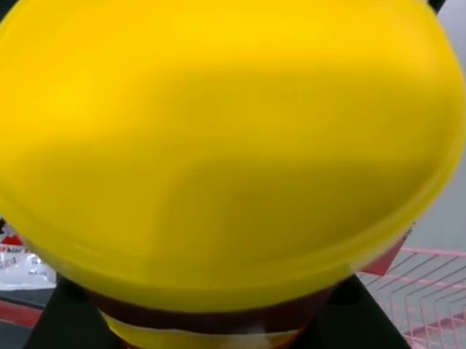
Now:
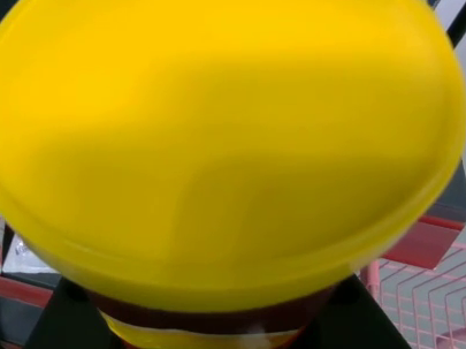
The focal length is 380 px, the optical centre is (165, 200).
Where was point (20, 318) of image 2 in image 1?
out of view
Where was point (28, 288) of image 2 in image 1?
[4, 306]
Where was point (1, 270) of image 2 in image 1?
out of view
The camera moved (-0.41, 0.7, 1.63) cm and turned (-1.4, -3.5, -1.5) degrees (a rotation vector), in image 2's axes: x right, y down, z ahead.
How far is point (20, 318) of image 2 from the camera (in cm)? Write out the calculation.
In image 1: out of view, so can't triangulate
Depth by eye ≈ 102.3 cm
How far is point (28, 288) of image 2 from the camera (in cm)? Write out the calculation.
In image 1: (4, 306)
Lens distortion: small
With the camera's turn undone = (4, 306) rotated by (1.4, 3.5, 1.5) degrees = (29, 290)
Disparity in y = 290 - 288 = 2 px, too small to triangulate
Depth by eye ≈ 66.0 cm
